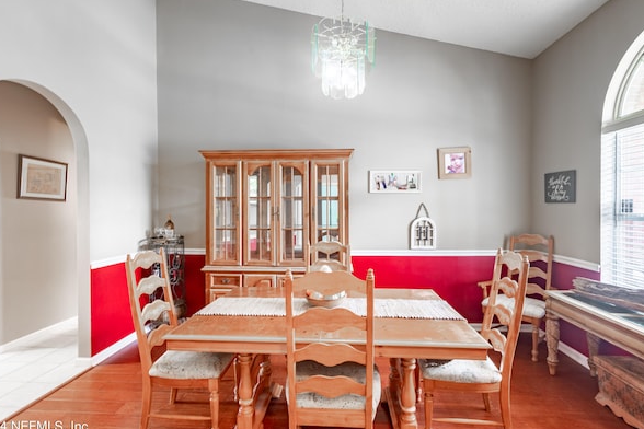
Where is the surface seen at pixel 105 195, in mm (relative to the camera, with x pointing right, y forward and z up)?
(-1932, 3147, 171)

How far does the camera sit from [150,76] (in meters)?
3.87

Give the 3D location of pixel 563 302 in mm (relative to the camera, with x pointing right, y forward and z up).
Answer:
(1757, 2610, -641)

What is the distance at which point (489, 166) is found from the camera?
12.7 feet

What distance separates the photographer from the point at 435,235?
152 inches

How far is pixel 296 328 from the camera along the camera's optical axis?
68.3 inches

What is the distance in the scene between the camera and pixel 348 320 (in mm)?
1528

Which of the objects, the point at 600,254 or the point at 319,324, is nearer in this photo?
the point at 319,324

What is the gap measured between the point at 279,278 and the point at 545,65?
3.40m

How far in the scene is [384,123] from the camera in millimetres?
3875

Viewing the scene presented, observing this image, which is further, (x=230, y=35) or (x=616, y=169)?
(x=230, y=35)

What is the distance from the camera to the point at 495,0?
2986 millimetres

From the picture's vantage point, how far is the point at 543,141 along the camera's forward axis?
11.9 ft

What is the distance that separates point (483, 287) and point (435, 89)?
214 centimetres

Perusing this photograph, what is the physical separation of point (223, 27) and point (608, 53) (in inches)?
141

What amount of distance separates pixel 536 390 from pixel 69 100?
414 centimetres

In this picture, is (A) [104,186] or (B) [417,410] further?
(A) [104,186]

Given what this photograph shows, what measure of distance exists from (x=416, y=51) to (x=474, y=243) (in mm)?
2171

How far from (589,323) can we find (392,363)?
4.28 feet

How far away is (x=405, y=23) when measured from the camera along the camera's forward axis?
143 inches

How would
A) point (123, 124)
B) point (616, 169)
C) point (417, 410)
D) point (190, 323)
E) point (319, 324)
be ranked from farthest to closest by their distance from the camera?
point (123, 124) → point (616, 169) → point (417, 410) → point (190, 323) → point (319, 324)

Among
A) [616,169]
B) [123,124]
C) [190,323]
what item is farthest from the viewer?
[123,124]

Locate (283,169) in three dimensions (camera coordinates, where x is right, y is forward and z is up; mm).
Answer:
(-390, 3547, 455)
